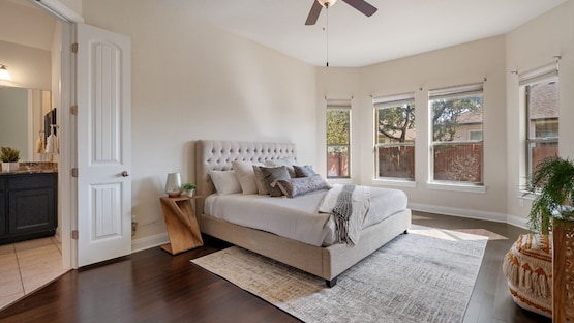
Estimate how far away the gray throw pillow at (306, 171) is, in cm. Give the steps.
Edges: (294, 171), (314, 170)
Actual size ≈ 30.5 cm
Apparent size = √((314 - 294)² + (171 - 170)²) = 20 px
Focal length ≈ 270 px
Depth = focal length · actual size / apparent size = 270 · 30.5 / 20 = 411.8 cm
